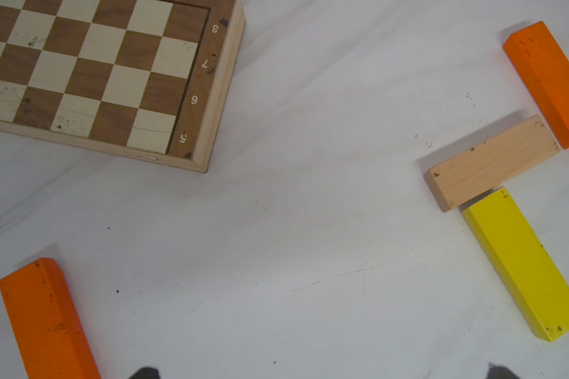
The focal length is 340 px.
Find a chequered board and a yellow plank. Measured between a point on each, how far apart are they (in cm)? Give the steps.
Chequered board: at (43, 53), depth ≈ 22.6 cm
Yellow plank: at (504, 233), depth ≈ 21.8 cm
Gap in the image plane ≈ 32.5 cm
Depth gap = 22.6 - 21.8 = 0.8 cm
Total distance = sqrt(gap in the image plane^2 + depth gap^2) = sqrt(32.5^2 + 0.8^2) = 32.5 cm
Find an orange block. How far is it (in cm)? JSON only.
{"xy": [46, 325], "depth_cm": 20.4}
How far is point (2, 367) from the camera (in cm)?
21.1
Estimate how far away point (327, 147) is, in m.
0.245
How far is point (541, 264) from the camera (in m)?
0.213
